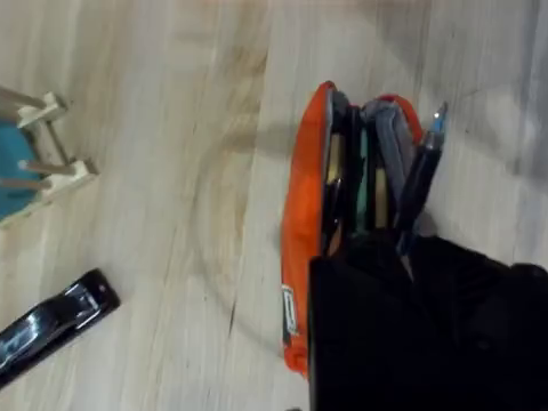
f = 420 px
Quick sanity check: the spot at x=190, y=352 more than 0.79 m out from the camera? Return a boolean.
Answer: False
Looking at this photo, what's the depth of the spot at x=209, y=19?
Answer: 0.381 m
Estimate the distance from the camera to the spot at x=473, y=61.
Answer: 0.345 m
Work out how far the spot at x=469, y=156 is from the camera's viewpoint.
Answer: 0.344 m
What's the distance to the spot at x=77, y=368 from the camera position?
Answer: 0.391 m
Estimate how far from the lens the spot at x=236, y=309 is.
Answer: 0.370 m
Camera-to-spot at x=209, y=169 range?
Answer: 0.377 m
